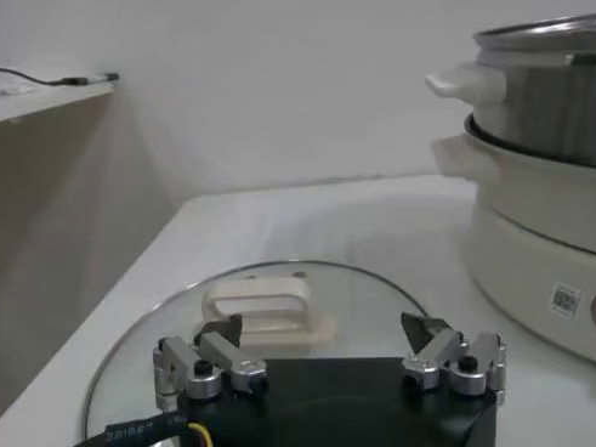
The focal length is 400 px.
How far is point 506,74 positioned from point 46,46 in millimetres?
691

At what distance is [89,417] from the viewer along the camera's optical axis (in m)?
0.296

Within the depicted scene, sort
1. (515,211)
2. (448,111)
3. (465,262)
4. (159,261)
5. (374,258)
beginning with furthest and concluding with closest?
1. (448,111)
2. (159,261)
3. (374,258)
4. (465,262)
5. (515,211)

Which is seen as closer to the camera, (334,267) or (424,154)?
(334,267)

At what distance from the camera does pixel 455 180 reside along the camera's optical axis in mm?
630

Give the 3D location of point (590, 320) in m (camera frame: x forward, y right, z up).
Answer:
(0.258, 0.193, -0.064)

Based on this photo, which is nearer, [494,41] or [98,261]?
[494,41]

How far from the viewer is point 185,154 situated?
2.292 ft

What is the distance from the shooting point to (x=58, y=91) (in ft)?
1.793

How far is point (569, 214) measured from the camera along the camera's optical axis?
249 mm

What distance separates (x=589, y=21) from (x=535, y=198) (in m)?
0.237

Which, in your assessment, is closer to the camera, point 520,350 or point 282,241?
point 520,350

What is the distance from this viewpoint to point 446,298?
370 millimetres

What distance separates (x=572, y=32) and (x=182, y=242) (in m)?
0.477

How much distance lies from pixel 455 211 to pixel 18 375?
105.7cm

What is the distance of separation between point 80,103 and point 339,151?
0.445 m

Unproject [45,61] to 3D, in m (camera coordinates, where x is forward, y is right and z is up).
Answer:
(0.656, -0.415, 0.266)

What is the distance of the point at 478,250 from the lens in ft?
1.158

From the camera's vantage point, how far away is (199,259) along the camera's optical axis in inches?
19.79

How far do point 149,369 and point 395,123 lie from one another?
1.660ft

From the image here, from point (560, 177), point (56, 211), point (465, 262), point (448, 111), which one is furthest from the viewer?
point (56, 211)

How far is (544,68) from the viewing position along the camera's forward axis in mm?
233

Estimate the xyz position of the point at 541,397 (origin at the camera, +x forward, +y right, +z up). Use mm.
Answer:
(262, 164, -117)
